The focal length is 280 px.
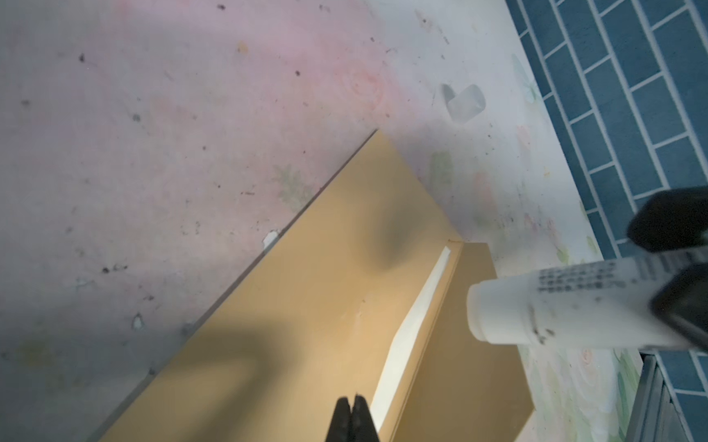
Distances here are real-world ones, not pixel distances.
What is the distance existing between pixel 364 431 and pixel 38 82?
0.160m

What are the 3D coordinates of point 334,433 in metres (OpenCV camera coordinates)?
(-0.005, 0.055, 0.071)

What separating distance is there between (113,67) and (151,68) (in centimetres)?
1.4

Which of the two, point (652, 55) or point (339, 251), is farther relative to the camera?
point (652, 55)

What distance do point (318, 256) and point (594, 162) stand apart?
1.925 ft

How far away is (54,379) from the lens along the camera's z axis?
80mm

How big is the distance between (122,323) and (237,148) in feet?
0.280

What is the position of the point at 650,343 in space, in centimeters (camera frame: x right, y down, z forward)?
(8.1, 3.2, 7.4)

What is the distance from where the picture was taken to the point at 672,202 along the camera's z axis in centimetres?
7.7

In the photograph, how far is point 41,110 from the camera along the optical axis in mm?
102

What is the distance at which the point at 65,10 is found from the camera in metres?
0.118

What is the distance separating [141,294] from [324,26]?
0.655 feet

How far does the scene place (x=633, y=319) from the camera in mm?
73

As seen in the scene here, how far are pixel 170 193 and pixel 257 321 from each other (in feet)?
0.206

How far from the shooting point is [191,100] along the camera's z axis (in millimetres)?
136

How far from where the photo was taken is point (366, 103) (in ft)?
0.698

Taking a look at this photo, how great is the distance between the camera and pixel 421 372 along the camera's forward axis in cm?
15.8

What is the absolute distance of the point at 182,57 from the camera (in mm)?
141

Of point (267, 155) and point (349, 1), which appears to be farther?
point (349, 1)

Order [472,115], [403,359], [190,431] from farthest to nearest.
[472,115] → [403,359] → [190,431]

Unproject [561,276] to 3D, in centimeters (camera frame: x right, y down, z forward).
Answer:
(6.8, 1.7, 9.0)

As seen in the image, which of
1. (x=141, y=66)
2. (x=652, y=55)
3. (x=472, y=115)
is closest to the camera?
(x=141, y=66)

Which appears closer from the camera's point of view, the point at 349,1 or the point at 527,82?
the point at 349,1
